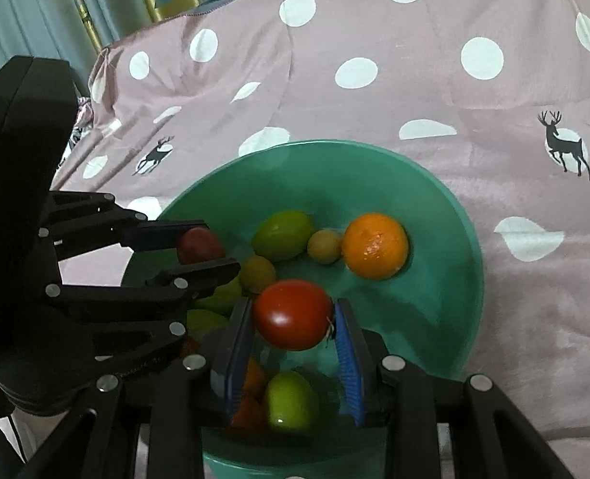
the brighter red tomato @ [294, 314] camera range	0.108 metres
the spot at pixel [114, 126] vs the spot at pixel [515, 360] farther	The spot at pixel [114, 126]
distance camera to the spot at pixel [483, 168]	0.241 metres
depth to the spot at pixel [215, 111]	0.472 metres
